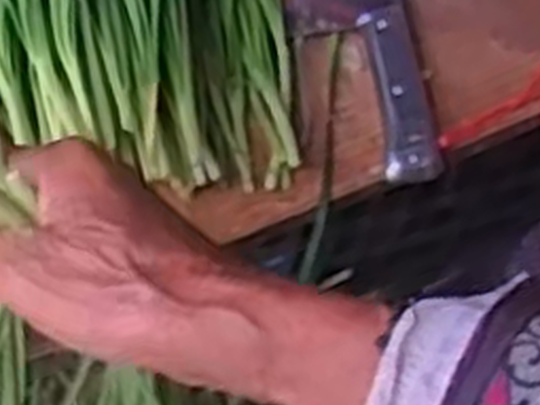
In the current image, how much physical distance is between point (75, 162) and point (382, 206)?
0.456m

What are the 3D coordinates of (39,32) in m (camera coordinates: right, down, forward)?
(-0.121, -0.089, 0.656)

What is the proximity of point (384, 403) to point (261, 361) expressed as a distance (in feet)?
0.136

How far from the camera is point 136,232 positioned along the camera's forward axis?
41.6cm

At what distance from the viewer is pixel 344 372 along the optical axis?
15.41 inches

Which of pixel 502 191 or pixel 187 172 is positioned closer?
pixel 187 172

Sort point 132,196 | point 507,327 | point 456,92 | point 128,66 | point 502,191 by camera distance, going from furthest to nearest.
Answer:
point 502,191 → point 456,92 → point 128,66 → point 132,196 → point 507,327

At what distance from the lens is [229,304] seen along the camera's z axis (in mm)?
399

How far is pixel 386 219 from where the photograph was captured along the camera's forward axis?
0.884m

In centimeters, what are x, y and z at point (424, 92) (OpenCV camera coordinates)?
(8.6, -6.2, 70.9)

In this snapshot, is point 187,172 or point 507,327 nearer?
point 507,327

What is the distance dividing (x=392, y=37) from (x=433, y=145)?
74 millimetres

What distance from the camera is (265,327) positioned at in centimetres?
39.5

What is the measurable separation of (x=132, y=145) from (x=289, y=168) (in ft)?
0.293

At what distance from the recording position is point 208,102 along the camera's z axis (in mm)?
705

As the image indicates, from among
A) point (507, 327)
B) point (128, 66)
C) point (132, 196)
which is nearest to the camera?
point (507, 327)

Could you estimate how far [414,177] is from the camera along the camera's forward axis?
0.681m

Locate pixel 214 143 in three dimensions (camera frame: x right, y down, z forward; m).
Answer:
(-0.030, -0.033, 0.693)

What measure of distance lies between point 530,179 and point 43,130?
0.378 m

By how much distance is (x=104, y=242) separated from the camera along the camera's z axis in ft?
1.356

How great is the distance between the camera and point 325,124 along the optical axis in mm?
708

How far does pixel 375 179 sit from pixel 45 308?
1.009ft
